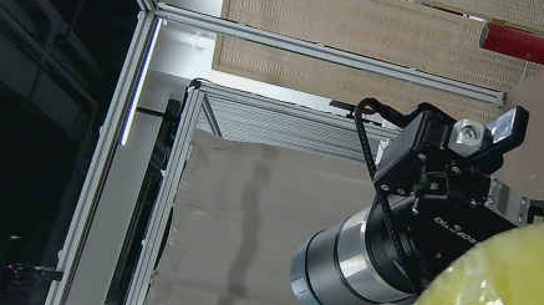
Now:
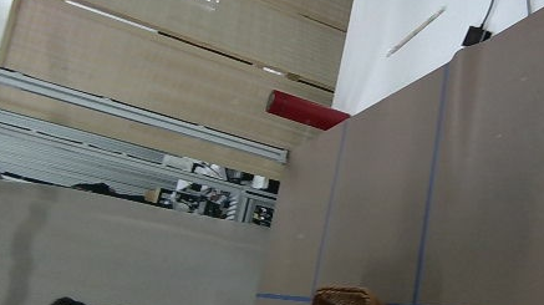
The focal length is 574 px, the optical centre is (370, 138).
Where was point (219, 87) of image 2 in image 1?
[421, 39]
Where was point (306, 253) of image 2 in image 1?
[541, 192]
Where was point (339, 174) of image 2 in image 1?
out of view
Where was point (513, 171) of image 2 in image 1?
out of view
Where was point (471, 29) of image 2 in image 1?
out of view
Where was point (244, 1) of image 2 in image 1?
out of view
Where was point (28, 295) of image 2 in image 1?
[256, 247]
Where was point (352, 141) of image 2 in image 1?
out of view
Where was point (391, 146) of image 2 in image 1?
out of view
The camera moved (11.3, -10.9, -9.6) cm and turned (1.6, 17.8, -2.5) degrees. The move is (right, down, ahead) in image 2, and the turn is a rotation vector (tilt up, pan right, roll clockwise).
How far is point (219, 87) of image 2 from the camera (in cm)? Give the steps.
In image 1: (421, 39)
Lens distortion: small
With the camera's turn undone = (421, 39) rotated by (-1.6, -17.8, 2.5) degrees = (245, 52)
Parallax in y = 52 - 87 = -35 px
Pixels from centre = 52 - 138 = -86 px
Depth = (focal length × move down - pixels from centre × move ahead) / parallax = (574 × (-10.9) - (-86) × (-9.6)) / (-35) = (-6256.6 - 825.6) / (-35) = -7082.2 / (-35) = 202.3 cm
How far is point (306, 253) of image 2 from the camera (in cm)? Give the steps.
In image 1: (541, 192)
Lens distortion: small
With the camera's turn undone = (541, 192) rotated by (-1.6, -17.8, 2.5) degrees = (355, 209)
Parallax in x = 355 - 306 = 49 px
Pixels from centre = 355 - 370 = -15 px
Depth = (focal length × move right - pixels from centre × move ahead) / parallax = (574 × 11.3 - (-15) × (-9.6)) / 49 = (6486.2 - 144) / 49 = 6342.2 / 49 = 129.4 cm
